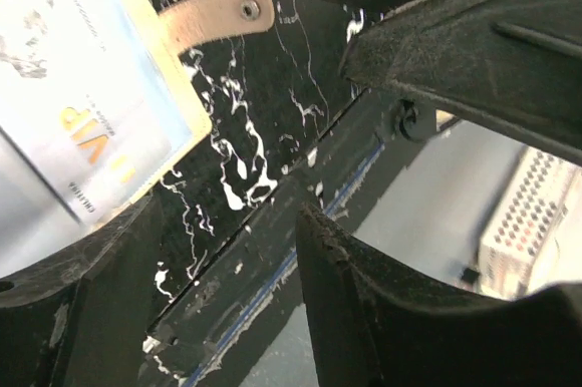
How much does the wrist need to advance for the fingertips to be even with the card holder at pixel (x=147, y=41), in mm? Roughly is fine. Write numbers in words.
seventy-five millimetres
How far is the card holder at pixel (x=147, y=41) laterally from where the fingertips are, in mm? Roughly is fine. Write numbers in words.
thirty-four millimetres left
